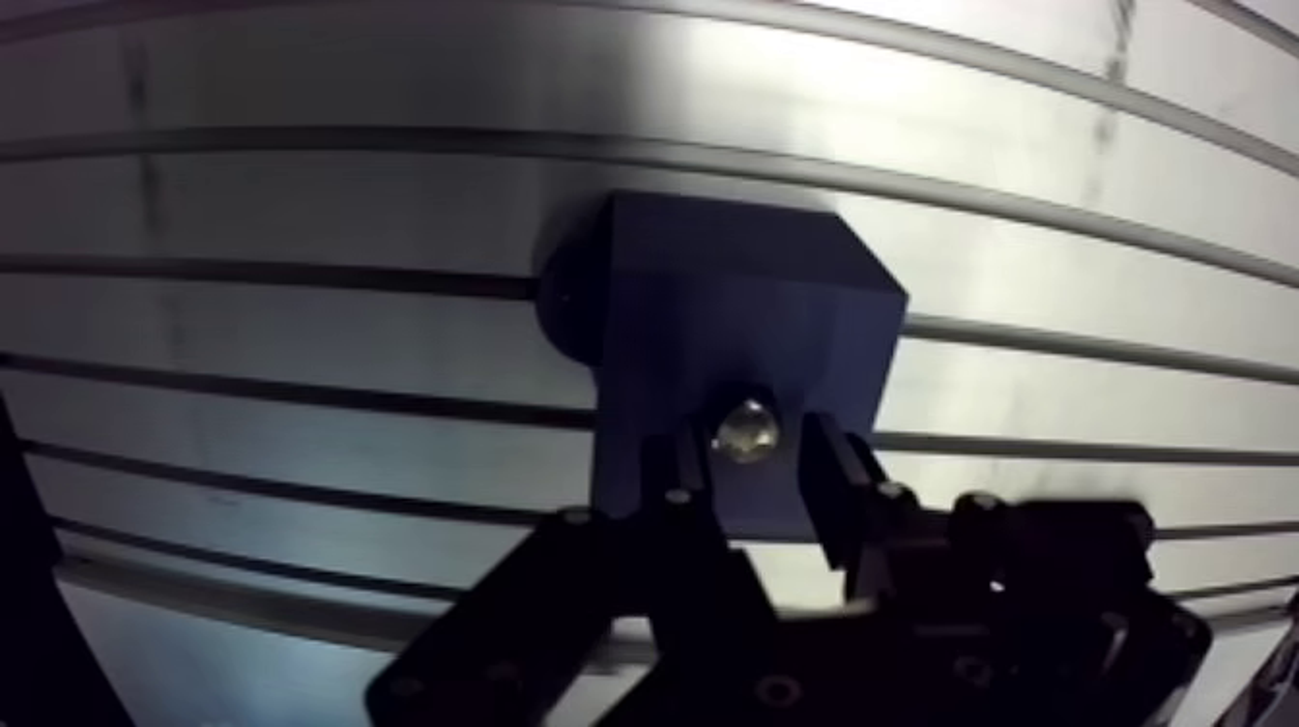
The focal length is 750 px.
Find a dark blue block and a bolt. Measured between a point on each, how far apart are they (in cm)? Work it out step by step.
Dark blue block: pixel (754, 298), depth ~ 17.3 cm
Bolt: pixel (747, 437), depth ~ 18.2 cm
Difference across the image ~ 3.4 cm
Depth difference = 18.2 - 17.3 = 0.9 cm
Straight-line distance = sqrt(difference across the image**2 + depth difference**2) = sqrt(3.4**2 + 0.9**2) = 3.5 cm
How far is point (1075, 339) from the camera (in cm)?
26.1
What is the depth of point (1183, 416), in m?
0.273
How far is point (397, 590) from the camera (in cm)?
32.2
